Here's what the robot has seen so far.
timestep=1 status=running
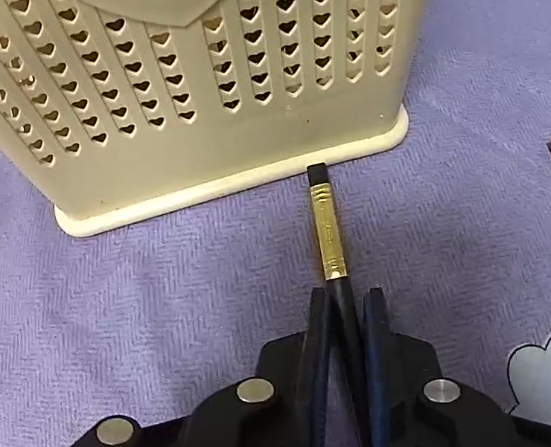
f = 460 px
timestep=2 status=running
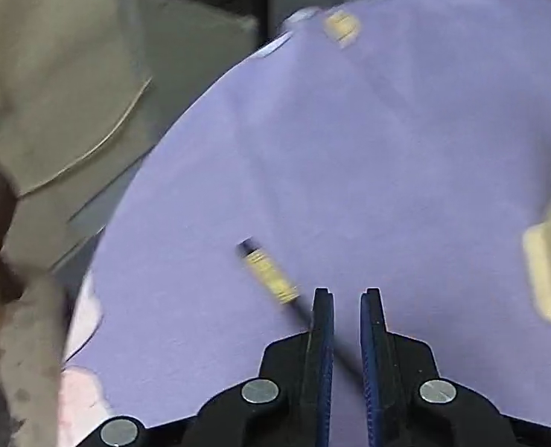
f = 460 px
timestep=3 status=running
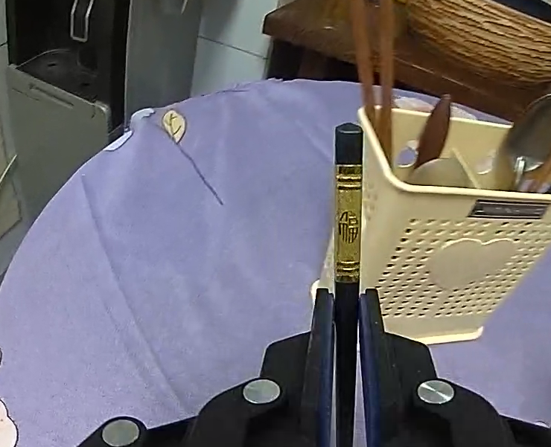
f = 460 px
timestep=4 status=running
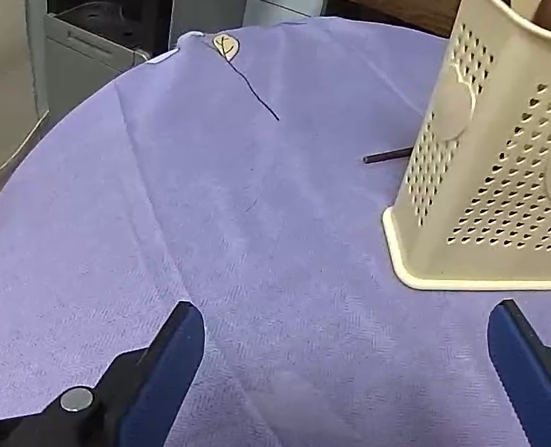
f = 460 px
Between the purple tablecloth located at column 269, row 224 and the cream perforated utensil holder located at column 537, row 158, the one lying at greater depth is the purple tablecloth.
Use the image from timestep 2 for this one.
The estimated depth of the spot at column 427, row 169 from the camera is 10.3 inches.
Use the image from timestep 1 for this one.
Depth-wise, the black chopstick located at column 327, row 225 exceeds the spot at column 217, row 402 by 2.2 inches.
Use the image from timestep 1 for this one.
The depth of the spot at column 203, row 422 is 2.9 inches.
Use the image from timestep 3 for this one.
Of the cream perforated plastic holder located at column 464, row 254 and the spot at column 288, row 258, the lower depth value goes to the cream perforated plastic holder located at column 464, row 254.
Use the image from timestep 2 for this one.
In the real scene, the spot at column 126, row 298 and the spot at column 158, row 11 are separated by 28.8 inches, point to point.
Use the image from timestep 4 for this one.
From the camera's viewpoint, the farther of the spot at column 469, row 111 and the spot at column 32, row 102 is the spot at column 32, row 102.
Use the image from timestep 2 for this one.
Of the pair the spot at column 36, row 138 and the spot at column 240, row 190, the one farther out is the spot at column 36, row 138.
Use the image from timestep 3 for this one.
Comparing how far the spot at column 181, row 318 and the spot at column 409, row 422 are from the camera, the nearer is the spot at column 409, row 422.
